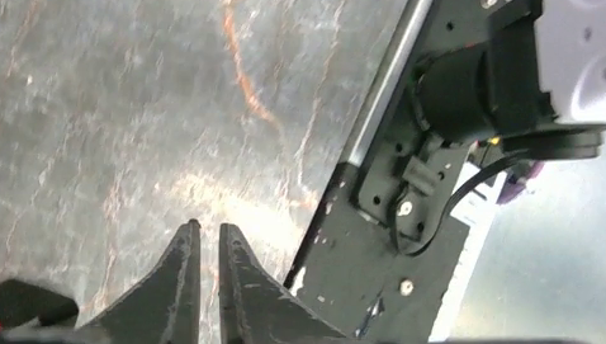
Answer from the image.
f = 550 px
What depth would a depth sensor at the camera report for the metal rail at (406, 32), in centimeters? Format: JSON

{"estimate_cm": 40.3}

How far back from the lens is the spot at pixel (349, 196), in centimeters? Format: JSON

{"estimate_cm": 37.8}

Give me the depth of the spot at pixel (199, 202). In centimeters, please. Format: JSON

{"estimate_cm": 32.7}

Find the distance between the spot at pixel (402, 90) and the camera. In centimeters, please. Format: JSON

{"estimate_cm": 39.2}

